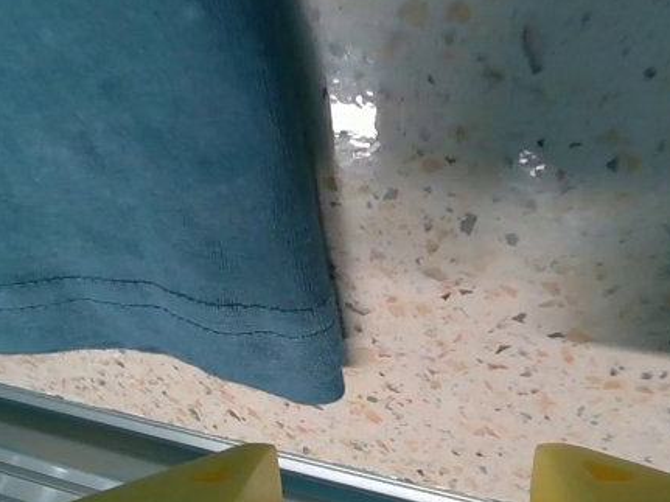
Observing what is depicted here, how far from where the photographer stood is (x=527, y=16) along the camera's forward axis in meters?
0.07

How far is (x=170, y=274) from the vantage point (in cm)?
12.4

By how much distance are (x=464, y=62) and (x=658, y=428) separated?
0.08 m

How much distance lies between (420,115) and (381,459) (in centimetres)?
9.1

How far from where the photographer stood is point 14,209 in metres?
0.13

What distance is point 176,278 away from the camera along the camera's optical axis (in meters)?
0.12

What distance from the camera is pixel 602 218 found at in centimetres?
8.7

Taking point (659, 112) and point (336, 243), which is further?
point (336, 243)

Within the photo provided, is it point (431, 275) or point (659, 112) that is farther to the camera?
point (431, 275)

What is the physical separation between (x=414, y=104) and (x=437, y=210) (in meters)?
0.02

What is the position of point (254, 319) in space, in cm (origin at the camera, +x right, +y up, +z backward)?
(-1.5, -1.3, -11.8)

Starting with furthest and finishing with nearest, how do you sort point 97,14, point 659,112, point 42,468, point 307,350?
point 42,468
point 307,350
point 97,14
point 659,112

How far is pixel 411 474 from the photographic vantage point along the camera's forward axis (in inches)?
5.75

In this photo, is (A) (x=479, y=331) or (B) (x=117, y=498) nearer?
(B) (x=117, y=498)

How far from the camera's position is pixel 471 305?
0.11 meters

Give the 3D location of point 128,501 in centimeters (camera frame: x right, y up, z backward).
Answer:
(-2.4, -3.0, -7.4)

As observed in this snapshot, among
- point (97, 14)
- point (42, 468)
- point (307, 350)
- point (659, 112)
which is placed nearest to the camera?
point (659, 112)

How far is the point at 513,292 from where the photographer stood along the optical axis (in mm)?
101

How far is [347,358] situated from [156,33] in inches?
2.83

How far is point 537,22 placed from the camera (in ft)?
0.24

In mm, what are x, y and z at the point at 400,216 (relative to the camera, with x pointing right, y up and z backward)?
(11, 6, -101)

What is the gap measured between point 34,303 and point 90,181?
3.7 centimetres

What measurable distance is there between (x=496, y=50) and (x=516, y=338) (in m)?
0.05
